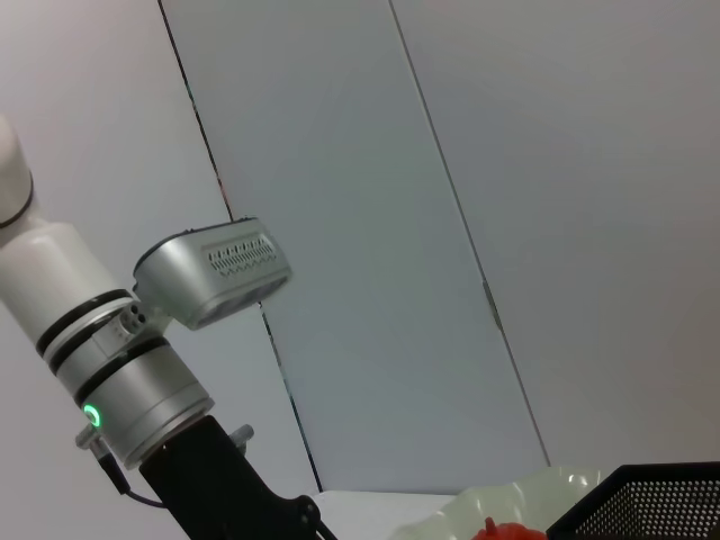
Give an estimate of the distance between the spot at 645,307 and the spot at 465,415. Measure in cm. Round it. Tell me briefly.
Roughly 24 cm.

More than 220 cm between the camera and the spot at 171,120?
no

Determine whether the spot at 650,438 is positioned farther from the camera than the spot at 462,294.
no

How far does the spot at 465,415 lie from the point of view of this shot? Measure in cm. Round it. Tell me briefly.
Approximately 72 cm.

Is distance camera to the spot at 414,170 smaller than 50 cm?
no

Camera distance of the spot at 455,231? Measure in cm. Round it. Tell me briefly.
Looks like 67 cm.

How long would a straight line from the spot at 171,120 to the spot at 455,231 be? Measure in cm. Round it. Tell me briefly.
50 cm or so.

